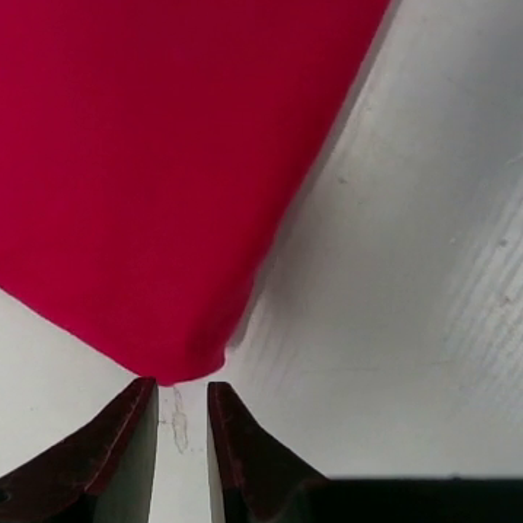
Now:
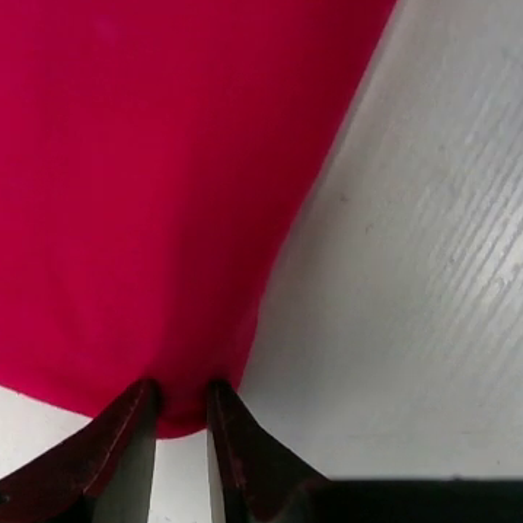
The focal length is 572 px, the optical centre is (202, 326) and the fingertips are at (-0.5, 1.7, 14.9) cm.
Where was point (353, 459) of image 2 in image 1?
[343, 390]
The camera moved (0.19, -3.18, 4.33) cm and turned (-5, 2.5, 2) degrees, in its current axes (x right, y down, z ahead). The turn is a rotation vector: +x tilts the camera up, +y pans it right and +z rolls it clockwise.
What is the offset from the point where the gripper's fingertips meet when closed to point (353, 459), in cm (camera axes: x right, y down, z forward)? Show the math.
Same point in image 1: (343, 390)
Lens distortion: small
With the camera's turn undone = (343, 390) rotated by (5, -2.5, -2) degrees = (317, 335)
Parallax in y = 335 - 459 = -124 px
Pixels from centre = 335 - 326 = 9 px
Depth = (focal length × move down - pixels from centre × move ahead) / parallax = (572 × (-3.18) - 9 × 4.33) / (-124) = (-1818.96 - 38.97) / (-124) = -1857.93 / (-124) = 15.0 cm
Right of the camera = (x - centre x) × depth / focal length = (353 - 202) × 15.0 / 572 = 4.0 cm
Down from the camera = (y - centre y) × depth / focal length = (459 - 326) × 15.0 / 572 = 3.5 cm
Offset = (right, down, depth) - fingertips = (4.0, 3.5, 15.0) - (-0.5, 1.7, 14.9) = (4.5, 1.8, 0.1) cm
Is that point where the fingertips would close? maybe
